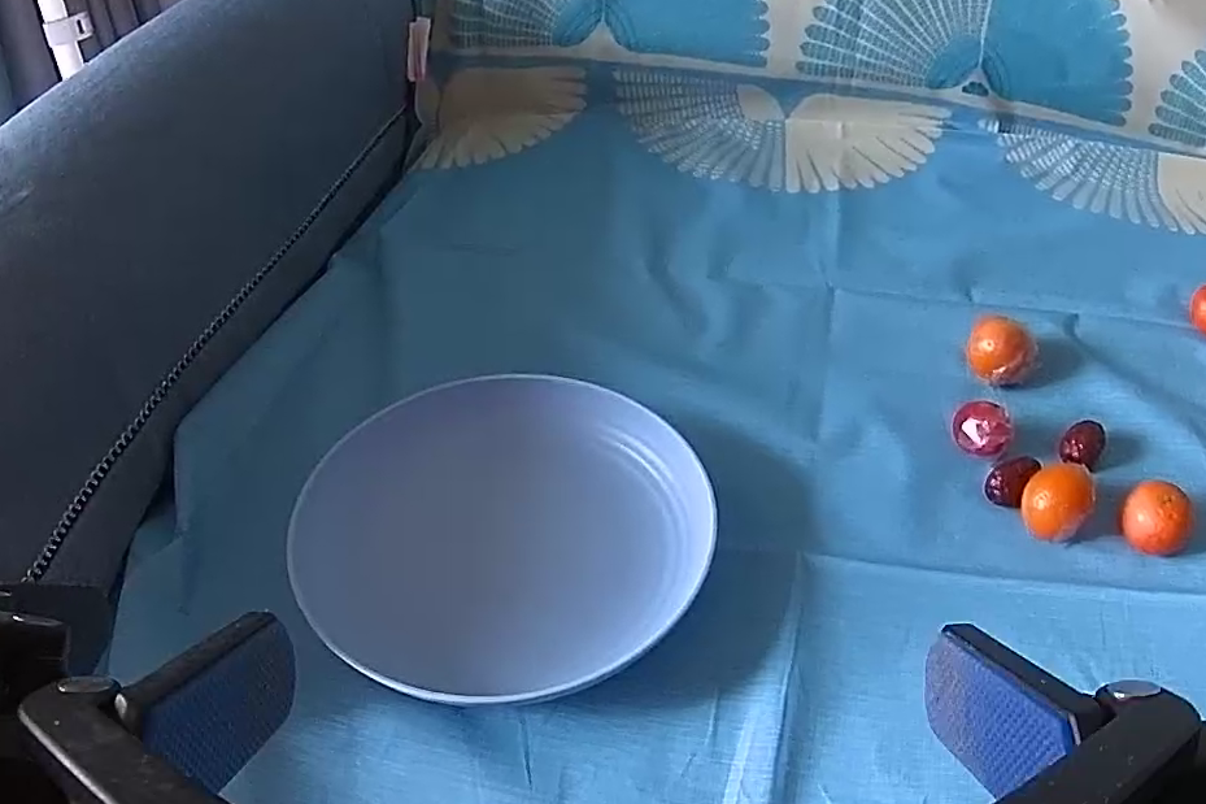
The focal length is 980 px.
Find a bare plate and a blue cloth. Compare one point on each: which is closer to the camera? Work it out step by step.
Bare plate: pixel (362, 517), depth: about 45.2 cm
Blue cloth: pixel (882, 777), depth: about 35.5 cm
Comparison: 35.5 < 45.2
Closer: blue cloth
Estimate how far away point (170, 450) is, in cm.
49.3
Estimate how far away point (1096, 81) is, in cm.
67.6
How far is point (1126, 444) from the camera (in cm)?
47.6
